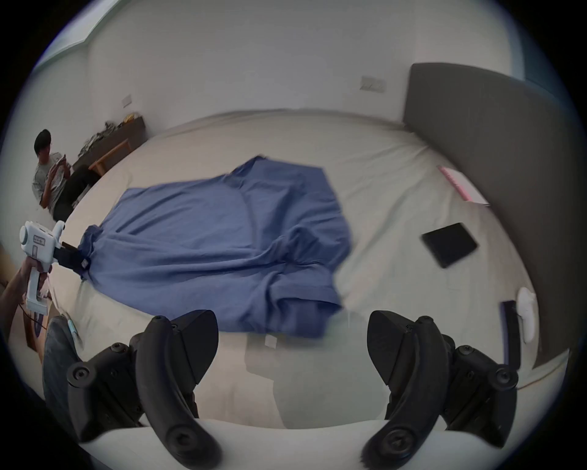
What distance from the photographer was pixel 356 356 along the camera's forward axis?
0.523ft

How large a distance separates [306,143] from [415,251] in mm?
475

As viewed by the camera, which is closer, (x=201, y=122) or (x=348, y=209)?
(x=348, y=209)

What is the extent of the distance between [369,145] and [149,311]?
757 mm

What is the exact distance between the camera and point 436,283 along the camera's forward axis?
0.208 m

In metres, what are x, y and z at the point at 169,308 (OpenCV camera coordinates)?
(-0.182, 0.107, 0.196)

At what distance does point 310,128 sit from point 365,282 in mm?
697

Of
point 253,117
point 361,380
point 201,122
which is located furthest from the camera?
point 201,122

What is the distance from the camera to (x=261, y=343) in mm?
175

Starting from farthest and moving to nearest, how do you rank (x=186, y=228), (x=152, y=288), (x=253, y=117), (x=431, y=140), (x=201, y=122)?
(x=201, y=122), (x=253, y=117), (x=431, y=140), (x=186, y=228), (x=152, y=288)

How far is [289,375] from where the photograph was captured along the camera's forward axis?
150 millimetres

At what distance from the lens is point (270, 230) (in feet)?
0.899

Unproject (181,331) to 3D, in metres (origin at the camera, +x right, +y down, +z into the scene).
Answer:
(-0.051, 0.044, 0.060)

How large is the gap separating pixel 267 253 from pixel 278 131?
617mm

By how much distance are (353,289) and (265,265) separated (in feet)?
0.411

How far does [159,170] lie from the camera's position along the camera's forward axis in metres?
0.493

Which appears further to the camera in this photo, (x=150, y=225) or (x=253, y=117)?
(x=253, y=117)

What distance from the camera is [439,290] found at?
0.653 feet

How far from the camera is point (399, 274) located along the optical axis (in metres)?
0.225

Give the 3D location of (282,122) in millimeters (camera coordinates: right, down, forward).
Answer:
(-54, -552, 738)

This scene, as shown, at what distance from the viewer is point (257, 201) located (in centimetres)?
32.1

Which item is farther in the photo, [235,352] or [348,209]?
[348,209]

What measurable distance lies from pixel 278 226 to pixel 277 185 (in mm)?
104
